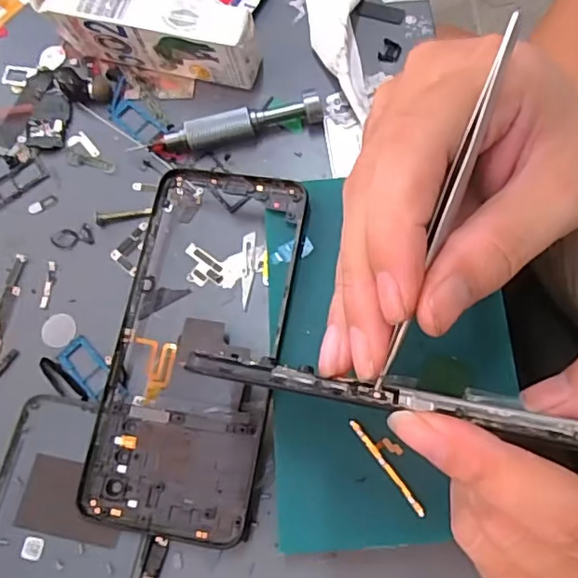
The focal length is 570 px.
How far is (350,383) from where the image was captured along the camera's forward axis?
0.18m

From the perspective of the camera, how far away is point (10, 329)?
0.29m

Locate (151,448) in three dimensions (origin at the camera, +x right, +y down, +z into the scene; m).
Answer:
(-0.059, 0.069, 0.259)

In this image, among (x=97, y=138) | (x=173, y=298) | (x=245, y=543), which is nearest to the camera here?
(x=245, y=543)

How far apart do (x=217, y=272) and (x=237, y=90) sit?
0.11 meters

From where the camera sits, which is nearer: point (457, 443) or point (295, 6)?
point (457, 443)

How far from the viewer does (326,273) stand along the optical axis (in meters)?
0.27

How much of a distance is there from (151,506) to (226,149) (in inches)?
6.98

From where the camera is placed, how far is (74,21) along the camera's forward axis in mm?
300

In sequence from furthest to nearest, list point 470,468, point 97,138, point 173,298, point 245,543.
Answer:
1. point 97,138
2. point 173,298
3. point 245,543
4. point 470,468

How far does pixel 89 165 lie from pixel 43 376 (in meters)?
0.11

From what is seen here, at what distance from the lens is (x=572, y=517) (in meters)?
0.15

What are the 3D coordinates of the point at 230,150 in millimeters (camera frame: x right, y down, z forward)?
(-31, -75, 306)

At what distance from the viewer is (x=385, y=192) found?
6.21 inches

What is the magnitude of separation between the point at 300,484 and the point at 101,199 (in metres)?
0.18

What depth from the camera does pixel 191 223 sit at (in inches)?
11.74

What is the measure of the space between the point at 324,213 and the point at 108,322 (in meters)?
0.12

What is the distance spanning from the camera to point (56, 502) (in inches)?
10.34

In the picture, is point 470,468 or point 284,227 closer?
point 470,468

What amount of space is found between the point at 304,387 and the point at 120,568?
13.7 centimetres

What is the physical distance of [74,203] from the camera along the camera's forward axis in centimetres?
30.8

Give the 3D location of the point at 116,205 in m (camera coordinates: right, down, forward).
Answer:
(-0.090, -0.044, 0.304)

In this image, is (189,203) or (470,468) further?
(189,203)
